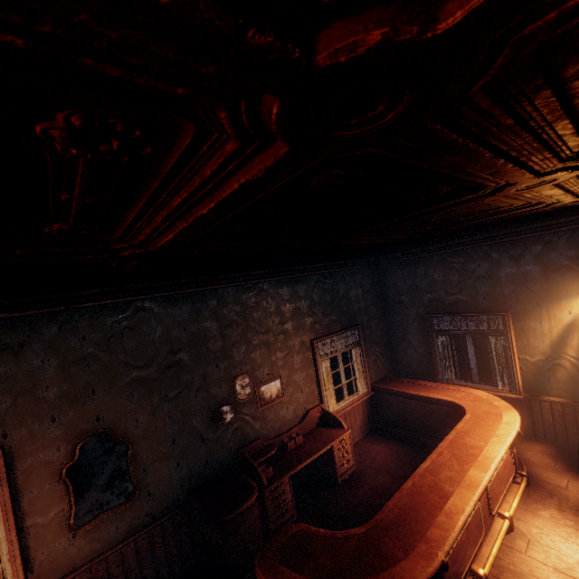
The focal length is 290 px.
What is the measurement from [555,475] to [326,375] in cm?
384

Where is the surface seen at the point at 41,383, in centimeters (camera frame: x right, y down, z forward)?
(-276, 104, 322)

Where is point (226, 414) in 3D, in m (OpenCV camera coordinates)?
(-0.98, 1.96, 4.53)

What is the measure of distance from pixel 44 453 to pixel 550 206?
591 cm

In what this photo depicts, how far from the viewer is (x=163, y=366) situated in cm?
404

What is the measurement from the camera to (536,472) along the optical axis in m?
4.63

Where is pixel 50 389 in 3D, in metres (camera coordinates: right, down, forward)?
(-2.70, 1.13, 3.27)

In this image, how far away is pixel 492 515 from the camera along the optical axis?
11.8 ft

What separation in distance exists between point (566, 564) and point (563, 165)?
14.8 feet

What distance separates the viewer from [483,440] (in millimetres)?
4137

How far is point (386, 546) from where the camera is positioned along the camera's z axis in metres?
2.78

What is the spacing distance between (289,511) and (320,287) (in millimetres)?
3890

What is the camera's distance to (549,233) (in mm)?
4898

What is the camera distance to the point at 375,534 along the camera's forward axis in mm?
2936

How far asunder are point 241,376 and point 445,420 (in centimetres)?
405

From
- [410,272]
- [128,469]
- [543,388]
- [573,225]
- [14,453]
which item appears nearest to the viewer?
[14,453]

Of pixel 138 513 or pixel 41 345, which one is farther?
pixel 138 513

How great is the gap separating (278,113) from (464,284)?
257 inches

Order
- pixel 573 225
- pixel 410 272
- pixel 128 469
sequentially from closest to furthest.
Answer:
pixel 128 469, pixel 573 225, pixel 410 272

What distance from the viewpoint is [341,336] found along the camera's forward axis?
20.8 feet

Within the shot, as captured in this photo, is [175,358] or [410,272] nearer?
[175,358]

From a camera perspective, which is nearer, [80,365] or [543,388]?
[80,365]

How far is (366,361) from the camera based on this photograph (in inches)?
272
